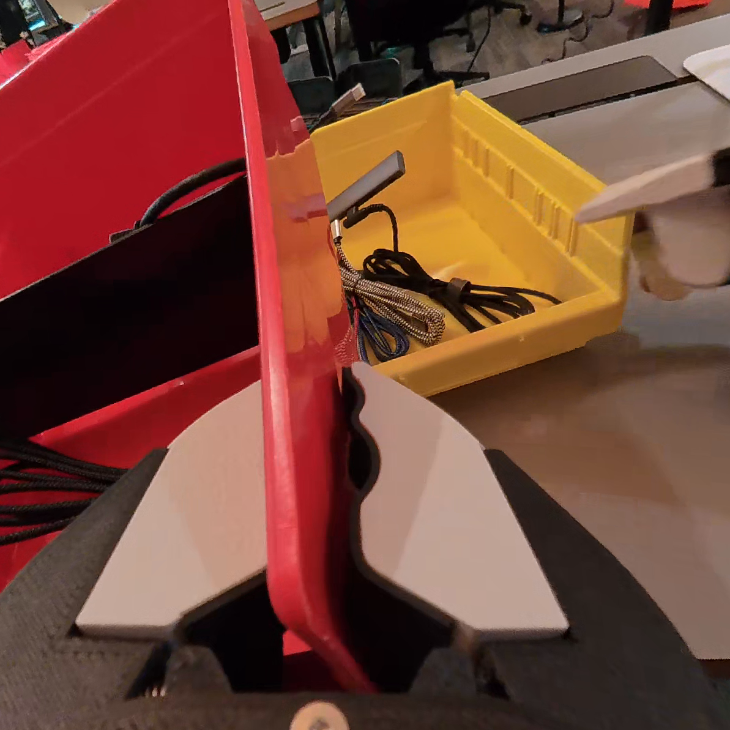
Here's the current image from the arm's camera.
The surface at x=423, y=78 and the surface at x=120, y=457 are 103.1 inches apart.
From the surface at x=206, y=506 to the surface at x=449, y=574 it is 1.6 inches.
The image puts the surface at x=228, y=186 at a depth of 6.7 inches.
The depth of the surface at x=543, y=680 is 2.3 inches.
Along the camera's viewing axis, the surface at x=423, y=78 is 95.6 inches out.
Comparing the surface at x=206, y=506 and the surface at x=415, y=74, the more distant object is the surface at x=415, y=74.
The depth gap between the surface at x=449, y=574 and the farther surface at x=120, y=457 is 6.0 inches.
